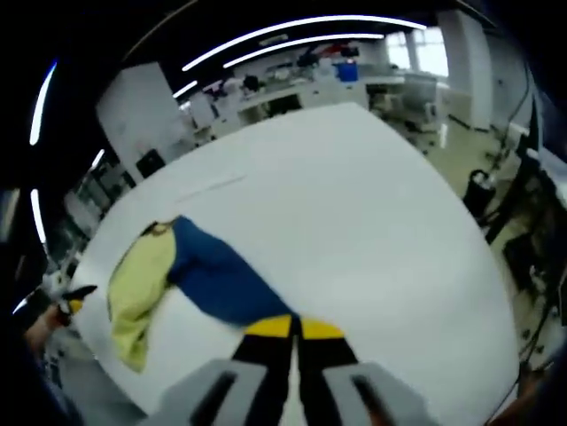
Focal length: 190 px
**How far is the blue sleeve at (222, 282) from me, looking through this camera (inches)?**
9.6 inches

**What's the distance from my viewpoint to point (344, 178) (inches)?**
13.5 inches

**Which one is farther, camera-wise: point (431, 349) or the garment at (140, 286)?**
the garment at (140, 286)

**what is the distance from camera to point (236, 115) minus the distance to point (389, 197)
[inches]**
65.6 inches

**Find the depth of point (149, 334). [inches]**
8.8 inches

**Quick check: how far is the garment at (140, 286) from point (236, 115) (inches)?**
90.3 inches

